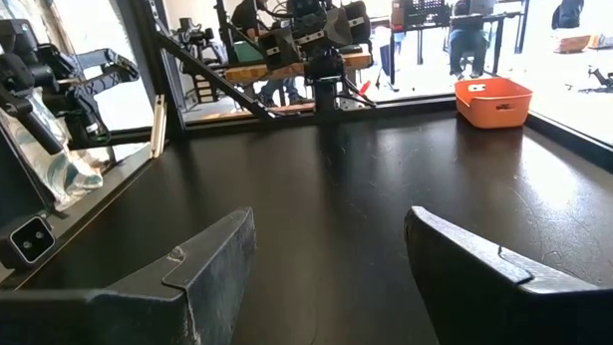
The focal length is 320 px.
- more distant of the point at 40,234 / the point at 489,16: The point at 489,16
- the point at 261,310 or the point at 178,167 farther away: The point at 178,167
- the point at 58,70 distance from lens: 70.6 centimeters
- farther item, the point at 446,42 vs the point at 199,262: The point at 446,42
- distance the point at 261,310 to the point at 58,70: 74.6 centimeters
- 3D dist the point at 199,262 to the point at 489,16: 397.7 centimeters
